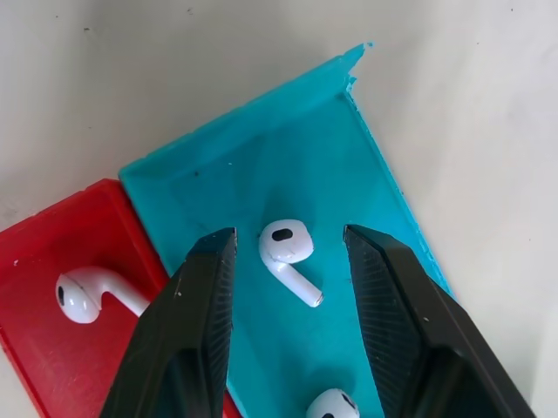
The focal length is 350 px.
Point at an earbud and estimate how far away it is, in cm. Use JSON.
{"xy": [288, 251], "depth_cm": 12.0}
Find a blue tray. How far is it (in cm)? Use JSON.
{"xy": [349, 183], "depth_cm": 12.7}
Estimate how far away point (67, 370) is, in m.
0.13
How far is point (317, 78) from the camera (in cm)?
10.9
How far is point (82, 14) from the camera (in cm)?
13.3
